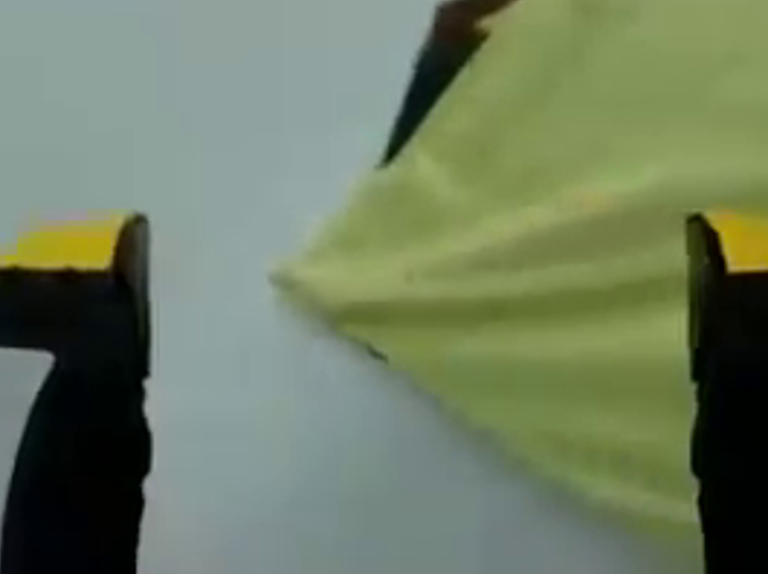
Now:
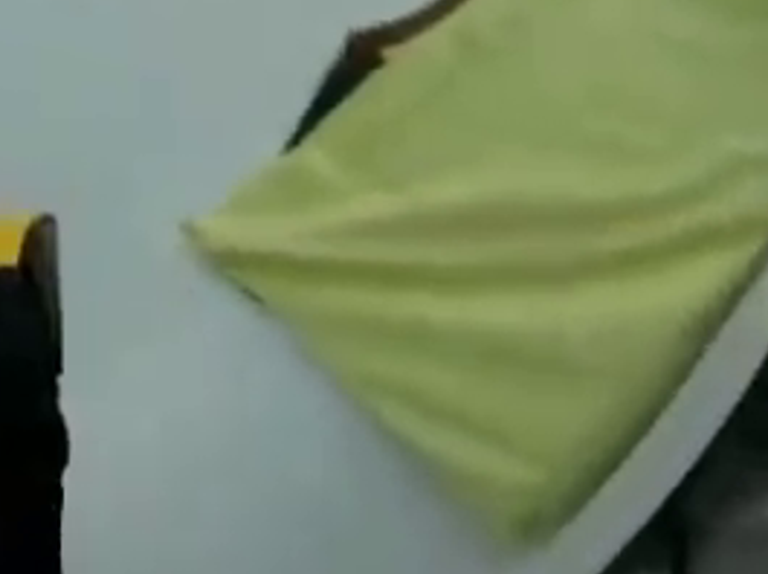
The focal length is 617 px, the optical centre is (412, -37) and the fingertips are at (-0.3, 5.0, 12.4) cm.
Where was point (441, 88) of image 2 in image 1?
[558, 64]
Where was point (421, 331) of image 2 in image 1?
[575, 368]
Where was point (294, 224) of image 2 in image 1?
[410, 259]
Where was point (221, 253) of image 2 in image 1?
[332, 308]
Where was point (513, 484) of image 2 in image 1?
[682, 522]
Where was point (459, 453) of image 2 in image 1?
[627, 500]
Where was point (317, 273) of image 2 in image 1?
[446, 317]
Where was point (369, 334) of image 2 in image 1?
[513, 381]
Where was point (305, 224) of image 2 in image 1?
[423, 258]
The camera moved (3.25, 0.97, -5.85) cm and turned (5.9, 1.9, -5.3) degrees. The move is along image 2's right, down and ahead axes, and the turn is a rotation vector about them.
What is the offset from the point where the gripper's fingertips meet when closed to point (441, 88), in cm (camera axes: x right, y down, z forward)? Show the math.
Match in image 1: (558, 64)
Lens distortion: small
Without the rotation = (558, 64) rotated by (-5.9, -1.9, 5.3) degrees = (527, 142)
Parallax in x = 527 - 441 = 86 px
Pixels from centre = 527 - 412 = 115 px
Depth = (focal length × move right - pixels from centre × move ahead) / parallax = (617 × 3.25 - 115 × (-5.85)) / 86 = (2005.25 - (-672.75)) / 86 = 2678 / 86 = 31.1 cm
Right of the camera = (x - centre x) × depth / focal length = (441 - 412) × 31.1 / 617 = 1.5 cm
Down from the camera = (y - centre y) × depth / focal length = (88 - (-37)) × 31.1 / 617 = 6.3 cm
Offset = (right, down, depth) - fingertips = (1.5, 6.3, 31.1) - (-0.3, 5.0, 12.4) = (1.8, 1.3, 18.7) cm
Between the fingers? no
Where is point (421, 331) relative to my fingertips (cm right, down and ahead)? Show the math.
Match in image 1: (575, 368)
Lens distortion: too large to triangulate
Estimated depth ≈ 20.8 cm
Right of the camera ≈ 0.3 cm
Down from the camera ≈ 14.3 cm
Offset = (right, down, depth) - fingertips = (0.3, 14.3, 20.8) - (-0.3, 5.0, 12.4) = (0.6, 9.3, 8.4) cm
Between the fingers? no
